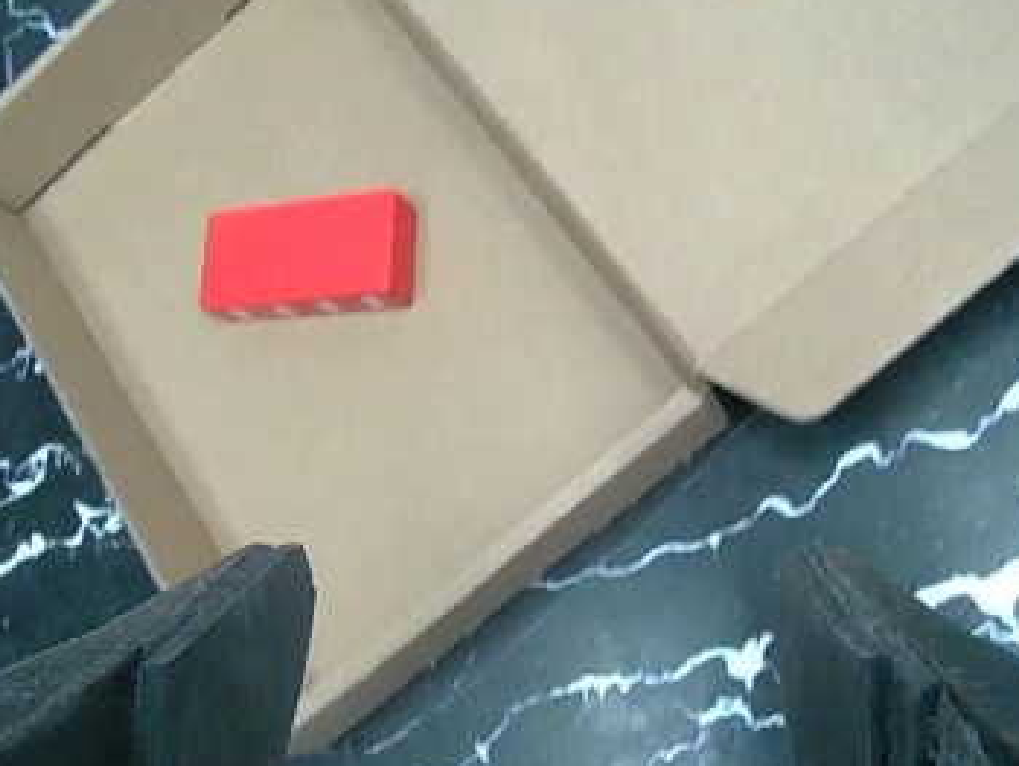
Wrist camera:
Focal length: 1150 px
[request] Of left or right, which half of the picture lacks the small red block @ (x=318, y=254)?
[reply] right
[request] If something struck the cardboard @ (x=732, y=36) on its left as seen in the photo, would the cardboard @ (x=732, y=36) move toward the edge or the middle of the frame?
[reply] the edge
